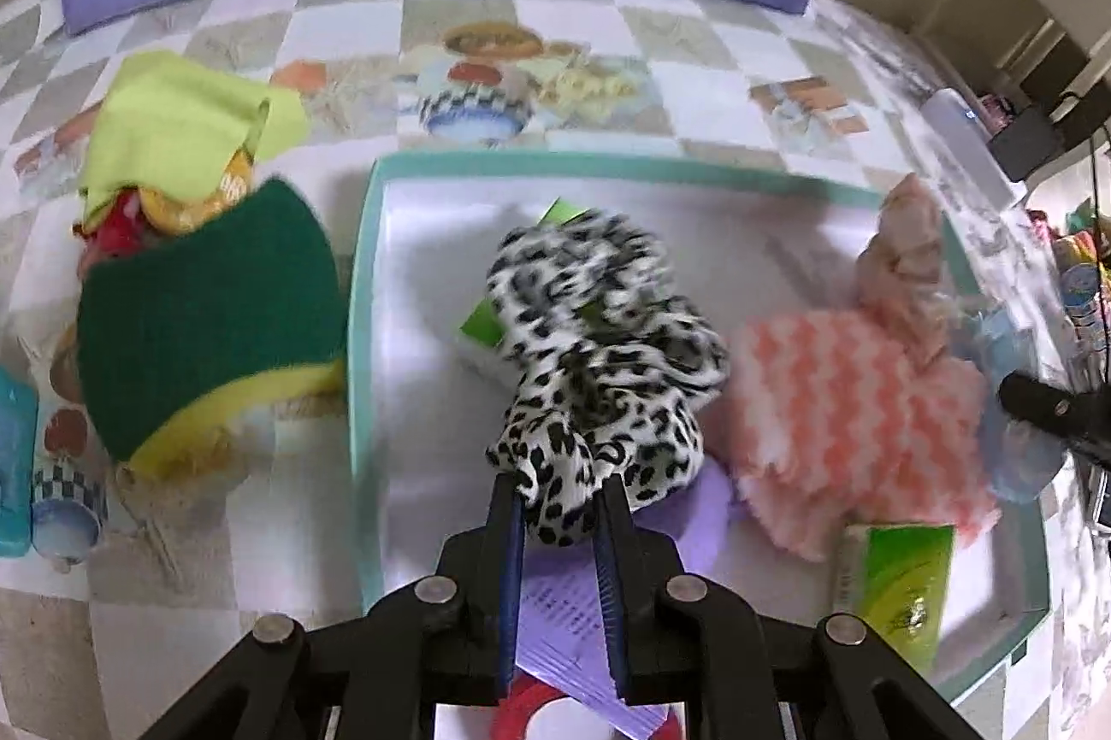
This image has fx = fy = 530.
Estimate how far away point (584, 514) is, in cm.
11.5
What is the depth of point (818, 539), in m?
0.165
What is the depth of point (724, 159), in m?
0.243
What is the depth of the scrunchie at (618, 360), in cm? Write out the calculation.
True span ≈ 8.2 cm
Edge pixels: (518, 230), (656, 500)
Span in the image = sqrt((656 - 518)^2 + (500 - 230)^2) = 303 px
Distance from the camera = focal length * true span / span in the image = 530 * 8.2 / 303 = 14.3 cm
